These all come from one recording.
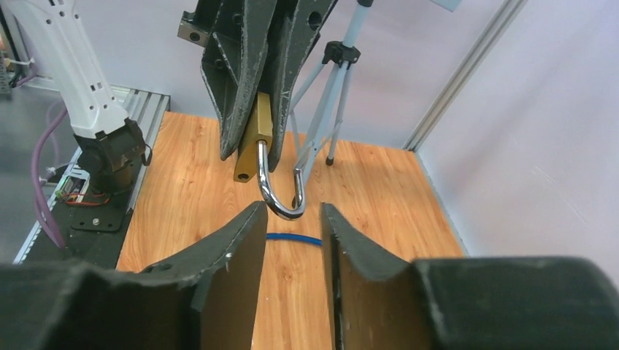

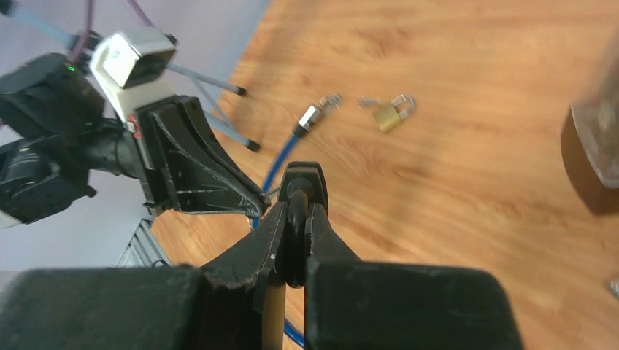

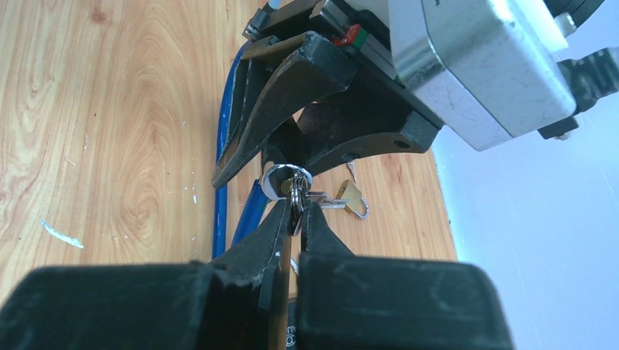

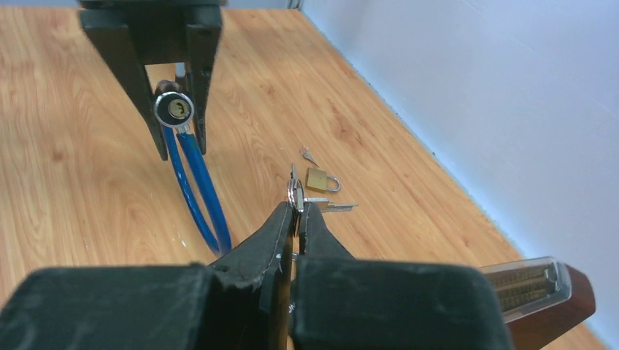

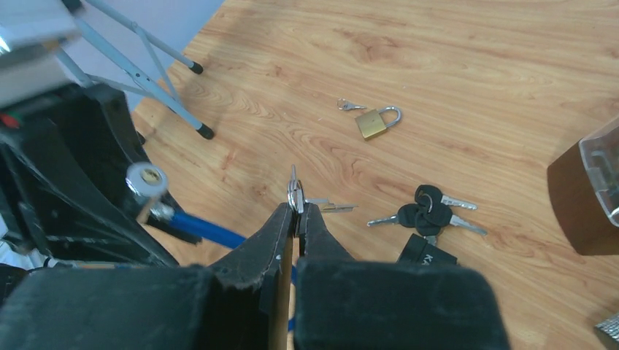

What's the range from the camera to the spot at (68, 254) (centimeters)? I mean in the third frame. 23.2 cm
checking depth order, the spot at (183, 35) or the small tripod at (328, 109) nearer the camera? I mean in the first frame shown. The spot at (183, 35)
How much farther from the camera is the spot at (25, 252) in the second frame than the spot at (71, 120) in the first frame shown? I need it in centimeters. 24.4 cm
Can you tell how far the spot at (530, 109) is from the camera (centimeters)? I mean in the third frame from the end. 7.1 cm
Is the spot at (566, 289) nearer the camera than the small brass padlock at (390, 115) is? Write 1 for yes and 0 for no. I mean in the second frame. 1
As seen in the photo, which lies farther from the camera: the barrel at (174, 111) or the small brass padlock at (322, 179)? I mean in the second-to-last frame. The small brass padlock
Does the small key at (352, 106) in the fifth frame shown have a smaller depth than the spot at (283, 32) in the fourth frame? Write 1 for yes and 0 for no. 1
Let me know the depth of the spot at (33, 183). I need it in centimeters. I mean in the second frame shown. 29.0 cm
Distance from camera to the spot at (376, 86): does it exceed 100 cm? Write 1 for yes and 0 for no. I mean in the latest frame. 0
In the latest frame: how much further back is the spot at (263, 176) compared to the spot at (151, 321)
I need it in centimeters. 42.7 cm
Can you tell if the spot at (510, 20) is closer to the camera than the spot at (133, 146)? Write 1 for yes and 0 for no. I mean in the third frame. 1
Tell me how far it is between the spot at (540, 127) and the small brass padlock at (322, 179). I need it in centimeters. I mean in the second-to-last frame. 36.2 cm
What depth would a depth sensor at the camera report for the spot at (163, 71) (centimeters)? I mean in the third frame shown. 32.5 cm
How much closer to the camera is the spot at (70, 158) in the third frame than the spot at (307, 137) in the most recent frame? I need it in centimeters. 20.7 cm
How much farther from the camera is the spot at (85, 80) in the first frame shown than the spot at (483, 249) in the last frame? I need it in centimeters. 10.4 cm
